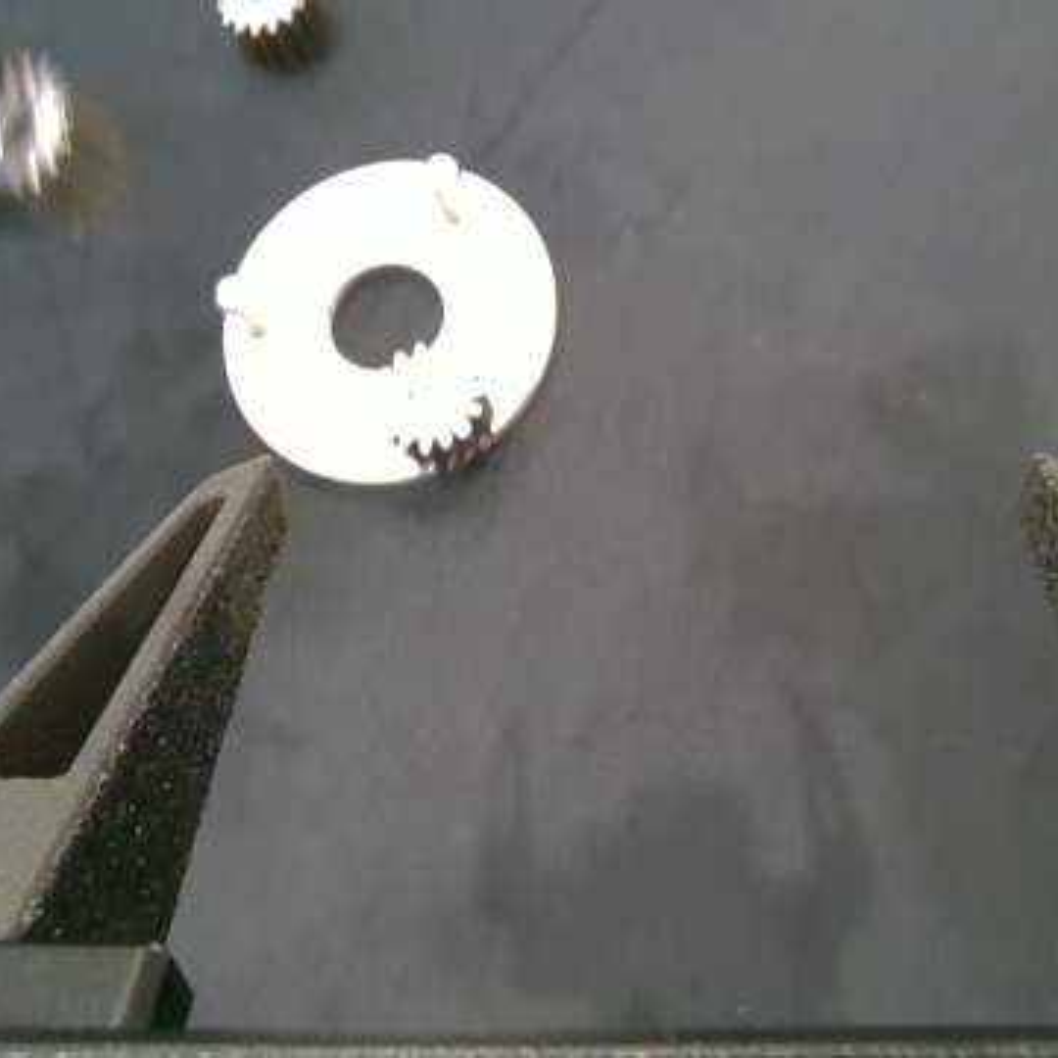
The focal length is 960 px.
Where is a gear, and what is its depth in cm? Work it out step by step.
Location: (442, 436)
Edge pixels: (410, 453), (460, 370)
Size in pixels = √((460 - 410)² + (453 - 370)²) = 97 px
Actual size ≈ 3.8 cm
Depth = focal length · actual size / size in pixels = 960 · 3.8 / 97 = 37.6 cm
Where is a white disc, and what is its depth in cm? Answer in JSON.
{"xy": [404, 216], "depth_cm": 39.2}
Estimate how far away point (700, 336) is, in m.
0.373
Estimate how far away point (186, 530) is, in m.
0.105
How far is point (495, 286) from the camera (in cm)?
38.0
